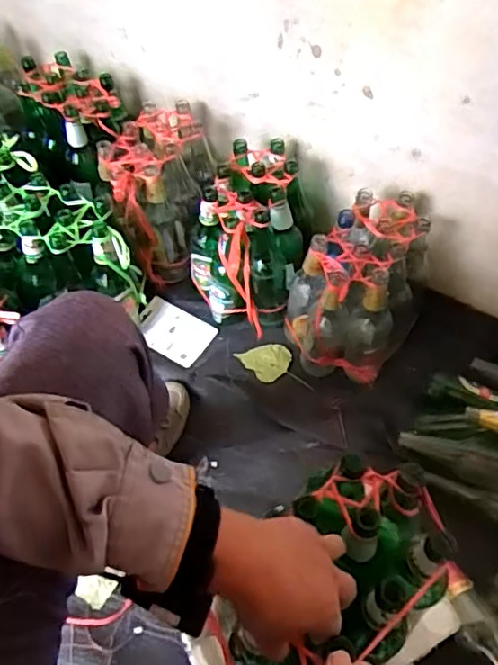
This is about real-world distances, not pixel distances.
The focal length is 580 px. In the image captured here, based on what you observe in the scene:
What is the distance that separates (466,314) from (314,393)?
13.24 inches

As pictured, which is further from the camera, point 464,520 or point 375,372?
point 375,372

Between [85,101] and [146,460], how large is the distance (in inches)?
35.20

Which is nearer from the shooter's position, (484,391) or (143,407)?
(143,407)

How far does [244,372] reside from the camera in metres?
1.08

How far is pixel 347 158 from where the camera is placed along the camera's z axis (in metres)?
1.06

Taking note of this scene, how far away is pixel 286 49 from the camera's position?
3.136ft

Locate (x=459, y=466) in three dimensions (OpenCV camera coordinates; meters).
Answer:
(0.329, 0.209, 0.909)

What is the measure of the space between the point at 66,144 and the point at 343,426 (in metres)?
0.76

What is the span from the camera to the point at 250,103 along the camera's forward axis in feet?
3.57

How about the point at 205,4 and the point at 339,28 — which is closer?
the point at 339,28

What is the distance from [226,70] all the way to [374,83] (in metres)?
0.30

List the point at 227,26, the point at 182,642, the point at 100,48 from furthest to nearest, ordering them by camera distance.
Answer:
1. the point at 100,48
2. the point at 227,26
3. the point at 182,642

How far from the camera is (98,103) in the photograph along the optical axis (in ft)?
3.63

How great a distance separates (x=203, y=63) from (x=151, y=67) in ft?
0.39

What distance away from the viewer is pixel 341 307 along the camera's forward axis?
0.95m

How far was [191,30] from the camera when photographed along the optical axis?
1061 millimetres

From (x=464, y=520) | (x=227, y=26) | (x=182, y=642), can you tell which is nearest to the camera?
(x=182, y=642)

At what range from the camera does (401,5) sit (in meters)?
0.81

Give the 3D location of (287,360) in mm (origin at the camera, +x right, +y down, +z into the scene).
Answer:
(73, 53, 1110)

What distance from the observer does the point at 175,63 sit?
110.4 centimetres

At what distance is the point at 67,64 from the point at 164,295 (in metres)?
0.51

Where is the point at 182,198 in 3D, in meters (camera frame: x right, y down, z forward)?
(-0.129, -0.259, 1.117)
